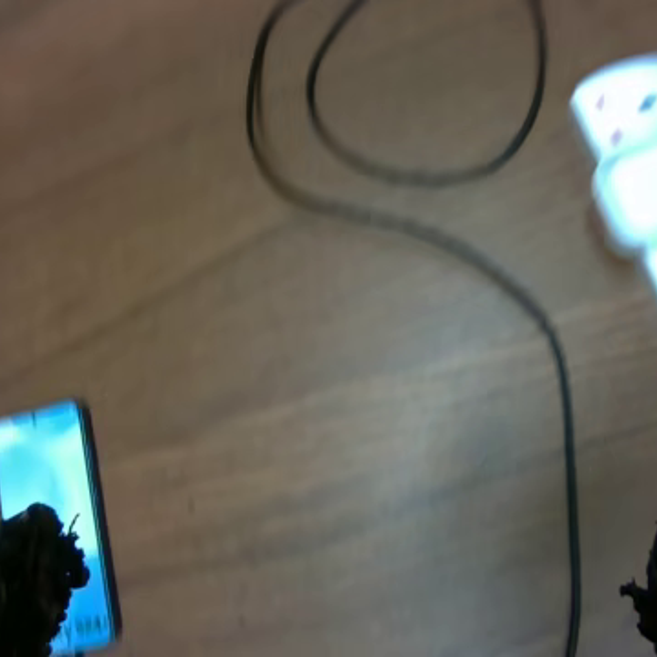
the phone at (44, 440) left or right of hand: left
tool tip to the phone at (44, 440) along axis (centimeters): 26.6
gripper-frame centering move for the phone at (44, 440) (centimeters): left 22.6 / down 17.2
